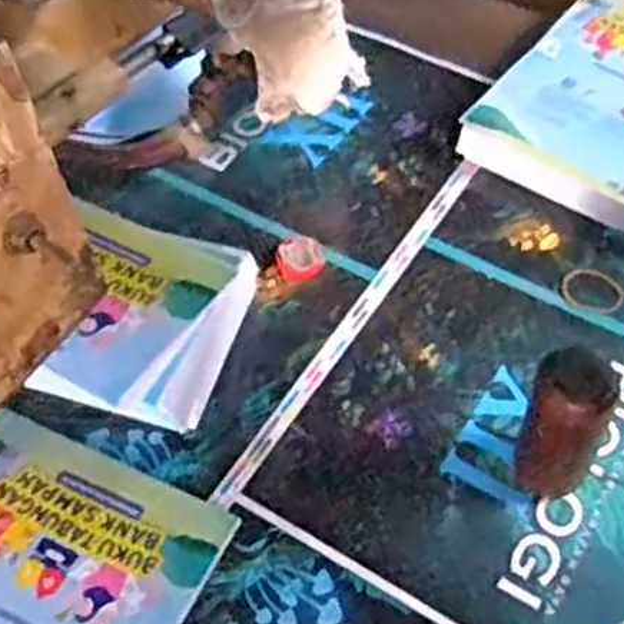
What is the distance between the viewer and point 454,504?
1.644 ft

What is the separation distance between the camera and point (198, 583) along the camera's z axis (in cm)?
47.7

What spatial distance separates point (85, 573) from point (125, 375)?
0.345 ft

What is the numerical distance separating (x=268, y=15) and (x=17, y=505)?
33.9 cm

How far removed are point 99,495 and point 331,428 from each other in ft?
0.449

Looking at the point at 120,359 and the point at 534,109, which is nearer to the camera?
the point at 120,359

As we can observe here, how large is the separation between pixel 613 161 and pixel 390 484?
0.933 ft

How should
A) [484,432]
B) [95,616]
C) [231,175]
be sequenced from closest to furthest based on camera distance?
1. [95,616]
2. [484,432]
3. [231,175]

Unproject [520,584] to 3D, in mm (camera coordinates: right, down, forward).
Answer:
(112, 146, 473)

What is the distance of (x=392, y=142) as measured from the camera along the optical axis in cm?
67.0

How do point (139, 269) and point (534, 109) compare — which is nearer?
point (139, 269)

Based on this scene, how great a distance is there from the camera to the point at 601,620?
460 millimetres

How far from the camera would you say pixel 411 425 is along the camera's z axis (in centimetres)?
53.0

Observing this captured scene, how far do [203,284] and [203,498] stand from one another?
12.4cm

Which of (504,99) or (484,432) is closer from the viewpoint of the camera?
(484,432)

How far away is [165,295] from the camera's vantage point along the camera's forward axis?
516mm

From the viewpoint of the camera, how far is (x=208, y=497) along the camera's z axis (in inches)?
20.15

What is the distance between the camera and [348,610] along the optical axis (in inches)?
18.55

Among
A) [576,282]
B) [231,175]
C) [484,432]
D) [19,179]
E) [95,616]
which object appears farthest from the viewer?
[231,175]

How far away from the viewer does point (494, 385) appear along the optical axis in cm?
54.4

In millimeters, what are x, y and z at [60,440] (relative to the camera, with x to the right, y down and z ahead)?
(-147, 75, 533)

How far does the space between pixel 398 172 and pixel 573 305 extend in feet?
0.547

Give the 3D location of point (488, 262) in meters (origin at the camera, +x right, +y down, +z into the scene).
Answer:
(0.122, -0.034, 0.603)
